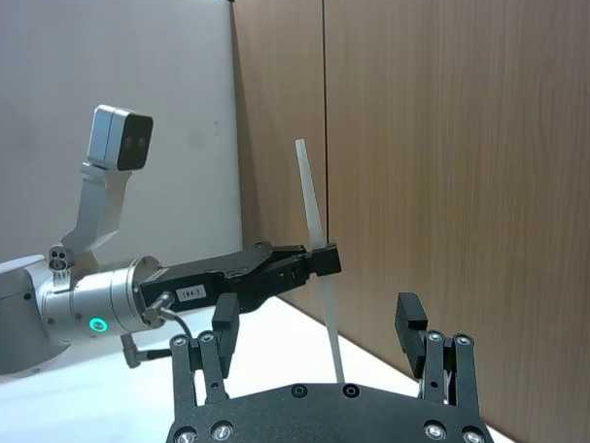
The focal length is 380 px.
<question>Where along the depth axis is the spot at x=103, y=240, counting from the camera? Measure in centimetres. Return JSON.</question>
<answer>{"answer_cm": 29.1}</answer>
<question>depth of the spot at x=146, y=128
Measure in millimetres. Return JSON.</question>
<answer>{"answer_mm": 278}</answer>
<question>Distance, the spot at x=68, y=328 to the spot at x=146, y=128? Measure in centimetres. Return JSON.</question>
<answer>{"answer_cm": 15.9}</answer>
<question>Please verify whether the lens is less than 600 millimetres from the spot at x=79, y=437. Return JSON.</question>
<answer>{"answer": true}</answer>
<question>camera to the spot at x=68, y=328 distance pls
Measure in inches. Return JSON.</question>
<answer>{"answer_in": 11.0}</answer>
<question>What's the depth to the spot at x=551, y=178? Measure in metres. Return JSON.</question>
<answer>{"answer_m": 0.343}</answer>
